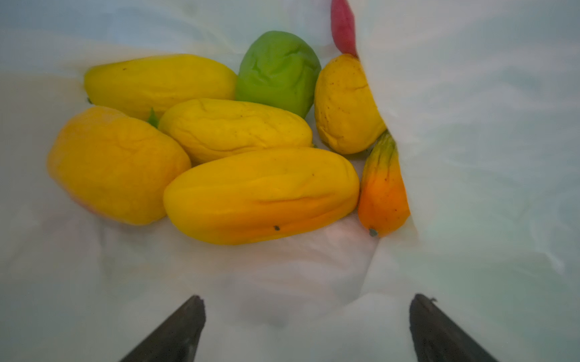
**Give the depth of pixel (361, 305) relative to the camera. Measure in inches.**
Approximately 5.5 inches.

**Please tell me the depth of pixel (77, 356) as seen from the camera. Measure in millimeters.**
128 millimeters.

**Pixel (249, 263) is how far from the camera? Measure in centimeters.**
15.3 centimeters, roughly.

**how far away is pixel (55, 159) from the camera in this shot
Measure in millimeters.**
Looks like 145 millimeters.

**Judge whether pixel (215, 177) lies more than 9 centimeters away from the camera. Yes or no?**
yes

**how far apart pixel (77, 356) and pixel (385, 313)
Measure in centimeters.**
About 17.2 centimeters, straight-line.

